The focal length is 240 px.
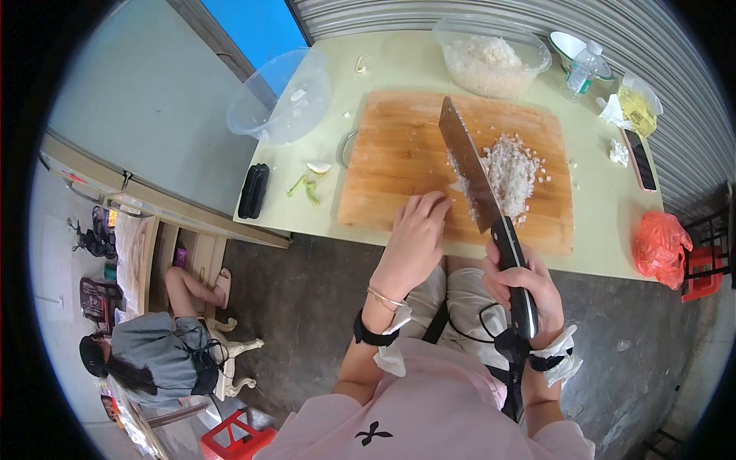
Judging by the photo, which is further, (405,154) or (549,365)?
(405,154)

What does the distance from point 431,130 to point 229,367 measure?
1266 mm

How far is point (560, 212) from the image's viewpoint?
0.986 ft

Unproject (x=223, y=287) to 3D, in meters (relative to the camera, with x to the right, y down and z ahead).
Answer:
(-1.040, 0.319, 1.190)

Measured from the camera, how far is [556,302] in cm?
19.1

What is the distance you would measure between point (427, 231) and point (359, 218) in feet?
0.410

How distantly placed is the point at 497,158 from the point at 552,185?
0.347 ft

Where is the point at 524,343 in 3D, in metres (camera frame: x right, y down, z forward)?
(0.171, 0.135, 0.238)

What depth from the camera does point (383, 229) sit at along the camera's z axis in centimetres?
35.0

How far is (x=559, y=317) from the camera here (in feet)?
0.652

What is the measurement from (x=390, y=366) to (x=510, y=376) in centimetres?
31.8

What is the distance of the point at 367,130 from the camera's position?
381 millimetres

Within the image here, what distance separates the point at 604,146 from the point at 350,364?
641mm

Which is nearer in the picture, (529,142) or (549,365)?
(549,365)

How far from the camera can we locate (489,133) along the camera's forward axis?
343 mm

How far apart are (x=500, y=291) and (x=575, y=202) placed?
0.824ft

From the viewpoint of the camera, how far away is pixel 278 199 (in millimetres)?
405

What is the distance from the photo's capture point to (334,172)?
1.296 ft

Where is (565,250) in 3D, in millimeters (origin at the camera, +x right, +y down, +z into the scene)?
(276, 22, 291)

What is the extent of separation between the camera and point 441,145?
352 millimetres
